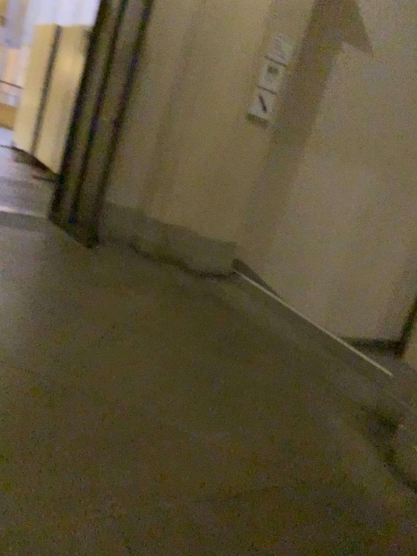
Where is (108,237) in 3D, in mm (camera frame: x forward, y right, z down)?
(4628, -886, -358)

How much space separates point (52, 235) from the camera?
4.36m

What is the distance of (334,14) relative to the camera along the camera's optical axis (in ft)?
15.3

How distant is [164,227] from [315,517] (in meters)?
3.02

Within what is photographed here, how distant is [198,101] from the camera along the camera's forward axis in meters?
4.26

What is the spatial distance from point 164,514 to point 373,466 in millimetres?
1079

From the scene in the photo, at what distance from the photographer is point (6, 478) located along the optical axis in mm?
1601

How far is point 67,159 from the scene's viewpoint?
4885 mm

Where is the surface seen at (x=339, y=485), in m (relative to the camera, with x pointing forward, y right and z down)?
(2.08, 0.52, 0.82)

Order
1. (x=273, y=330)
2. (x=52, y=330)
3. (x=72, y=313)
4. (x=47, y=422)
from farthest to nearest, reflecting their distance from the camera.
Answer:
(x=273, y=330)
(x=72, y=313)
(x=52, y=330)
(x=47, y=422)

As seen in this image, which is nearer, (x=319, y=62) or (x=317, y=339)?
(x=317, y=339)

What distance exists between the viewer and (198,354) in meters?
2.92

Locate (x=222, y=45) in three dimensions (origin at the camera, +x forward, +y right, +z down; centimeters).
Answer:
(413, 11, -186)

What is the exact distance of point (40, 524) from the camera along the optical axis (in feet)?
4.84

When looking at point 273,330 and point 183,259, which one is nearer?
point 273,330

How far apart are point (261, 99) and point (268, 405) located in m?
2.61

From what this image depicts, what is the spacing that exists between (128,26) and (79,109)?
84 centimetres

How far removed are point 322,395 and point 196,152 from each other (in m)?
2.38

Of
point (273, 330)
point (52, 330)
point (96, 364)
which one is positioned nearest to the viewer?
point (96, 364)

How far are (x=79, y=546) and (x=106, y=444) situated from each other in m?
0.47

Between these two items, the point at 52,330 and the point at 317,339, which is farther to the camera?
the point at 317,339

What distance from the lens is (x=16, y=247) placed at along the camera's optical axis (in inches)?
147

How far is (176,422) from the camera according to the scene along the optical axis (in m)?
2.17
